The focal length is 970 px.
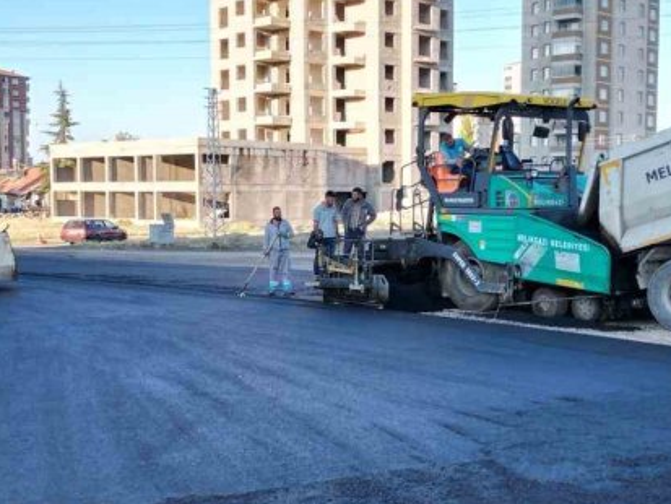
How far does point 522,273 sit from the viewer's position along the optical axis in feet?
42.8

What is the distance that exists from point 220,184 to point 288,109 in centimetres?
1238

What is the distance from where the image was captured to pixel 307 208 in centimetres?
6703

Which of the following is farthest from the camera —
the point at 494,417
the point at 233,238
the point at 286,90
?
the point at 286,90

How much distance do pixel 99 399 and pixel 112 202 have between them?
65.9 metres

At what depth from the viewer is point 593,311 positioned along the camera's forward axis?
12.6 meters

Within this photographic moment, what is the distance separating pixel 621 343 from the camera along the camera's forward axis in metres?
10.7

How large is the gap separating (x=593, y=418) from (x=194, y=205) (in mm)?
62000

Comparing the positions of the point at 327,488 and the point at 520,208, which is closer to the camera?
the point at 327,488

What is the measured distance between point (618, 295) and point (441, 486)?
7.73 m

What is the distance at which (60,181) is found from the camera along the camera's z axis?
77.7 meters

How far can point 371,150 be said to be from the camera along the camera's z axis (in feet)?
230

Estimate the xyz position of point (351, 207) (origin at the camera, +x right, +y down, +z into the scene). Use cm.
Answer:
(27, -72, 1573)

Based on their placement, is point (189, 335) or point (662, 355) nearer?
point (662, 355)

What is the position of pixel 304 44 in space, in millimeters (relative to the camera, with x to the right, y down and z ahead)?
(-2155, -14876, 70490)

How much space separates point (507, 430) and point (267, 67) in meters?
68.8

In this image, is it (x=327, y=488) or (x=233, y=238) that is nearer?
(x=327, y=488)

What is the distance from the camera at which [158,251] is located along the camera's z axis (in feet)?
127

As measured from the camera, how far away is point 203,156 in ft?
207

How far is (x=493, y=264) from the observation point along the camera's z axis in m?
13.3

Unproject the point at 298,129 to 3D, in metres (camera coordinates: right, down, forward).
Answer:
(-2.65, -8.90, 71.12)

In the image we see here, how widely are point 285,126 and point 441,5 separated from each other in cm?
1455

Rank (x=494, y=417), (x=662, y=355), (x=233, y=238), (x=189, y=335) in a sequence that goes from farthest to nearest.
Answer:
1. (x=233, y=238)
2. (x=189, y=335)
3. (x=662, y=355)
4. (x=494, y=417)
